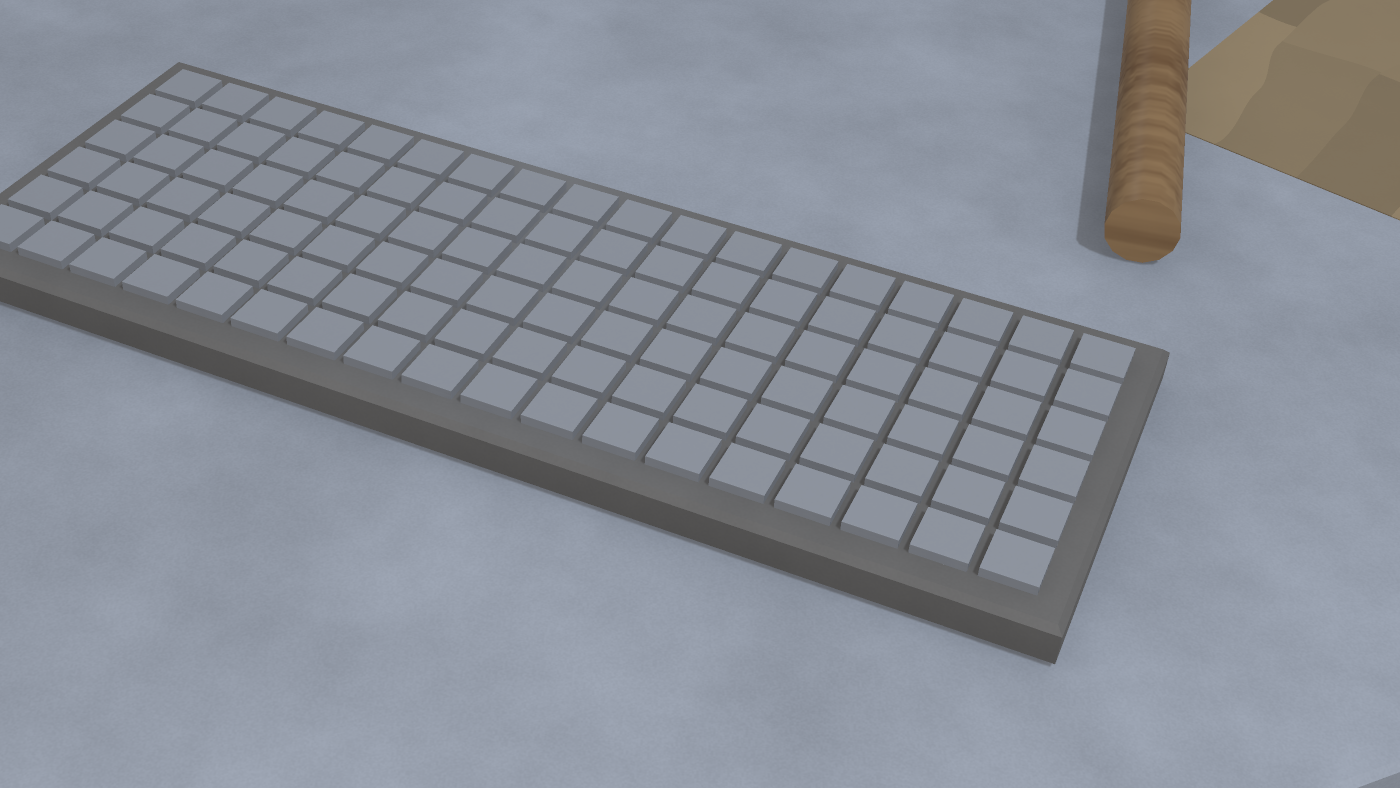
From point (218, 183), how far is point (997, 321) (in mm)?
251

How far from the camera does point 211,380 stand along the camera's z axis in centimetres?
54.1

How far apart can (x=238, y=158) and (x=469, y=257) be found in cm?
9.4

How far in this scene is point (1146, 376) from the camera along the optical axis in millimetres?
546

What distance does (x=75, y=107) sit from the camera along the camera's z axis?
25.62 inches

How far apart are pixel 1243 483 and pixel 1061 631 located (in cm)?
10.0

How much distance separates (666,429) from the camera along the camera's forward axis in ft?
1.674

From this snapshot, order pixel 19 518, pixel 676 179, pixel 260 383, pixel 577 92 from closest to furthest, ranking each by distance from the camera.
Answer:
pixel 19 518 < pixel 260 383 < pixel 676 179 < pixel 577 92

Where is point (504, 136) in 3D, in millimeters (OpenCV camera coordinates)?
(-69, -91, 653)

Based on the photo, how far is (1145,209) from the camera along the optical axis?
1.973 feet

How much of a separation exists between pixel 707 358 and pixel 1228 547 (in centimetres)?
15.7

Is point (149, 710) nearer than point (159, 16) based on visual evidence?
Yes

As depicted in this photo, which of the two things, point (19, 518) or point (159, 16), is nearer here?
point (19, 518)

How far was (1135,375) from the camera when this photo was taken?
0.546 meters

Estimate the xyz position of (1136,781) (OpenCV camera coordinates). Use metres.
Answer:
(0.106, 0.094, 0.447)

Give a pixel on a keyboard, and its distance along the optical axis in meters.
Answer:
[598, 346], 0.538 meters

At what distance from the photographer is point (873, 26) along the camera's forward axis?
0.731 meters

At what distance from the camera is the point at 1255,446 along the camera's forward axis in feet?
1.792
